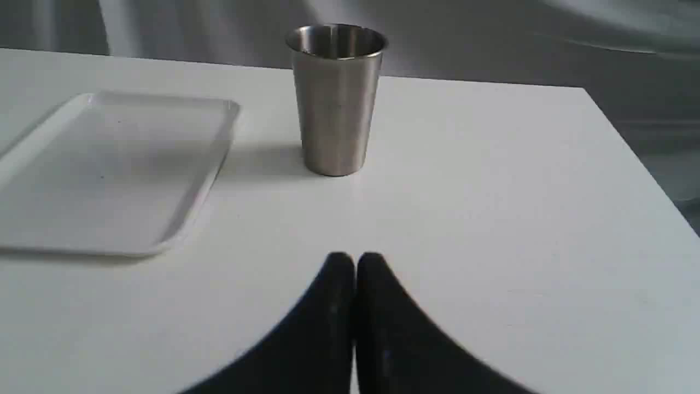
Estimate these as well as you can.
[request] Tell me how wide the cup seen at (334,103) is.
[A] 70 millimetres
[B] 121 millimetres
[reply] A
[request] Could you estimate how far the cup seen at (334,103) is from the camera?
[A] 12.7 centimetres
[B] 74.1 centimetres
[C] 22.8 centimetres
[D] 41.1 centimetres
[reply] D
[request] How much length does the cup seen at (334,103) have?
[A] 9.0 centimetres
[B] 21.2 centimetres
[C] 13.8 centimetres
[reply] C
